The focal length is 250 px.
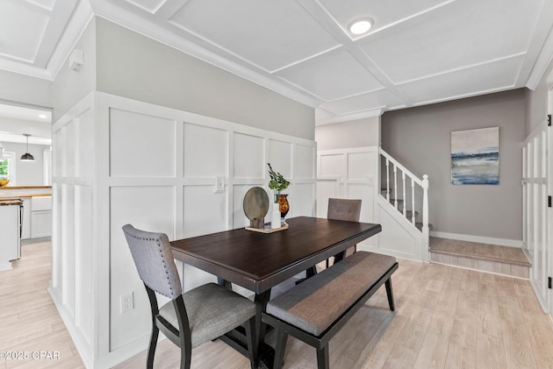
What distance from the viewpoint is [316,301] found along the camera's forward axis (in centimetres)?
151

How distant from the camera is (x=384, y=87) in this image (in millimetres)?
3230

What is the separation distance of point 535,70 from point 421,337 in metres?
2.97

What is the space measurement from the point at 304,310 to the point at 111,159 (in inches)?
61.9

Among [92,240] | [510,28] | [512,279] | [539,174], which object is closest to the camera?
[92,240]

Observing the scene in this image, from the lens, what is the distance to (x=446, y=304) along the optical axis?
2.52 meters

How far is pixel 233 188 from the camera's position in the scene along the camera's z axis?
252 centimetres

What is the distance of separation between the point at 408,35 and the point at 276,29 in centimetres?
109

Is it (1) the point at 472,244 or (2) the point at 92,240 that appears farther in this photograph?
(1) the point at 472,244

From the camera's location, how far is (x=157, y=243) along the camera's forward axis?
1.20m

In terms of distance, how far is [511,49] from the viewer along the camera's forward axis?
2.30m

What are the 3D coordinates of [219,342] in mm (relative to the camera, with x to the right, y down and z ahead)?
(-437, 1221, 1961)

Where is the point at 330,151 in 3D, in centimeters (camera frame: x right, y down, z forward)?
(103, -63, 482)

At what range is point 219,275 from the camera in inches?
53.2

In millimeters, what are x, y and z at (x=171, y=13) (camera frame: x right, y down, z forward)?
(-733, -1197, 1782)

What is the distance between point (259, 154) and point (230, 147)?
435 mm

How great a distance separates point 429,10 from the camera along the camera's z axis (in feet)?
5.79

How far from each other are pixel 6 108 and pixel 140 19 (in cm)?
407

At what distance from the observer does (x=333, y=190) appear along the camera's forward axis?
4.77m

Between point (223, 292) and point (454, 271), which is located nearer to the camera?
point (223, 292)

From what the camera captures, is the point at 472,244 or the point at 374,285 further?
the point at 472,244

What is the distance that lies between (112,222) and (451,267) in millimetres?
4107

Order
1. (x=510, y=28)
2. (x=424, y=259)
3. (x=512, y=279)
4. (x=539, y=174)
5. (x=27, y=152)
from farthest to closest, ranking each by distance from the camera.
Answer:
(x=27, y=152) → (x=424, y=259) → (x=512, y=279) → (x=539, y=174) → (x=510, y=28)
